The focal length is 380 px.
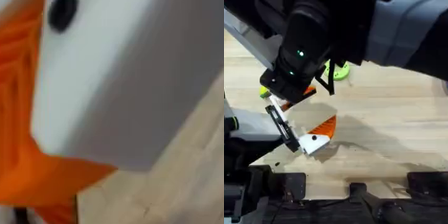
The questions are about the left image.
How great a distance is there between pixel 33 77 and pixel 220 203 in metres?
0.332

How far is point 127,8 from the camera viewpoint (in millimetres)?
84

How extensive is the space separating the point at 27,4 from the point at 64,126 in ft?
0.207

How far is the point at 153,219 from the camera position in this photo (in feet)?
1.217

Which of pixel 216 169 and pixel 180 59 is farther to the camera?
pixel 216 169

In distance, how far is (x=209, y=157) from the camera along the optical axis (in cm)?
46.6

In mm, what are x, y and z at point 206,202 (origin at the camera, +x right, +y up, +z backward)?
(97, -94, -403)

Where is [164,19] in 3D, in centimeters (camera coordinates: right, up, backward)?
(1.1, 2.0, -8.6)

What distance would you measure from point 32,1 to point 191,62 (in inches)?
2.57

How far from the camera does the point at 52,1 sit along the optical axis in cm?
10.6

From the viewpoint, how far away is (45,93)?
0.323 ft

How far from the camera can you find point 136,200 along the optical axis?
38.8 centimetres

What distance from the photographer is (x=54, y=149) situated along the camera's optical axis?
0.311 ft

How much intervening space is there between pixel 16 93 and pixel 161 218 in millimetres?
281

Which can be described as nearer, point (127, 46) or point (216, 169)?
point (127, 46)

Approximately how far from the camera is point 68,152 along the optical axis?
0.312 ft

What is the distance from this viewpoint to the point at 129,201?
0.385 meters

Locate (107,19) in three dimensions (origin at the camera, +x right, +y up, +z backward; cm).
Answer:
(-0.1, 2.1, -8.8)

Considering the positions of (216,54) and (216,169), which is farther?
(216,169)

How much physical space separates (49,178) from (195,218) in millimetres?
302

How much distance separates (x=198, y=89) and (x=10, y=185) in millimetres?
62
